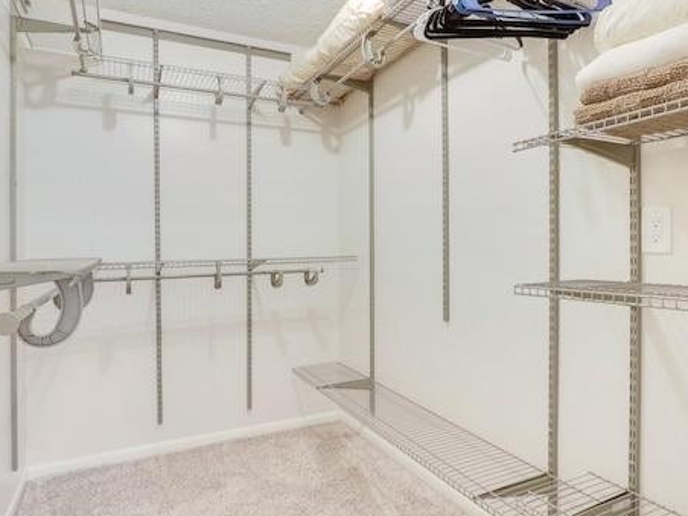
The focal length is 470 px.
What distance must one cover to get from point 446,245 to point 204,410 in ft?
5.43

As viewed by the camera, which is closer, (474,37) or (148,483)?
(474,37)

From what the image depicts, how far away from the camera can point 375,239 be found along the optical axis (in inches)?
102

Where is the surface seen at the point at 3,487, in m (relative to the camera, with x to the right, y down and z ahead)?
(-1.31, 0.89, 1.94)

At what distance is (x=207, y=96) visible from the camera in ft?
8.63

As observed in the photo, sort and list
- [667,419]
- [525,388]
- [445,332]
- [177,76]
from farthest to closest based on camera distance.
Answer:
[177,76]
[445,332]
[525,388]
[667,419]

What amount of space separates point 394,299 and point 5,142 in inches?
71.1

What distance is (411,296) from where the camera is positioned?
229cm

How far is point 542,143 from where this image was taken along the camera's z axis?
3.96ft

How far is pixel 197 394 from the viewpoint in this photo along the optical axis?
268 centimetres

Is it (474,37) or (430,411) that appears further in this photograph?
(430,411)

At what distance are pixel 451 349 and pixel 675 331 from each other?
0.96 metres

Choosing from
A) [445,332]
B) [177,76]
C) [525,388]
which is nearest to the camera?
[525,388]

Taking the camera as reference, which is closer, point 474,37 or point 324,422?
point 474,37

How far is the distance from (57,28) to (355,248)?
5.74 feet

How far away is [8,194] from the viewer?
199 centimetres

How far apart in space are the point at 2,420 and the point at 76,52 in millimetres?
1597

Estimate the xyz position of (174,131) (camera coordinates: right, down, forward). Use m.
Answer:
(-0.91, -0.68, 2.58)

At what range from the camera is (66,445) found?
2.42m

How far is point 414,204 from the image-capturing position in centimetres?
224

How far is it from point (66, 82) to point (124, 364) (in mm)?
1427

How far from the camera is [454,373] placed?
2022 mm

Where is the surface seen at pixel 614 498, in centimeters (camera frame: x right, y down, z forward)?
(74, 65, 127)
